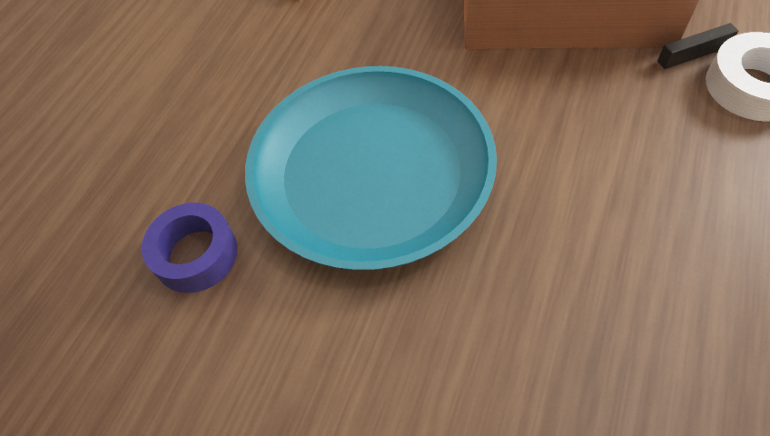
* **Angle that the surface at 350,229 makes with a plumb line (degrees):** 90
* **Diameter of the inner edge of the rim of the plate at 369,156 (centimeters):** 14.3
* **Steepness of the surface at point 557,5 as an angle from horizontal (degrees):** 90
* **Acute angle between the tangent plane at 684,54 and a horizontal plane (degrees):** 89
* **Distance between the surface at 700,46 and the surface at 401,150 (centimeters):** 21.5
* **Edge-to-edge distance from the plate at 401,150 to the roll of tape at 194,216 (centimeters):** 1.7
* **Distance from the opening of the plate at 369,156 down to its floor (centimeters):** 1.4
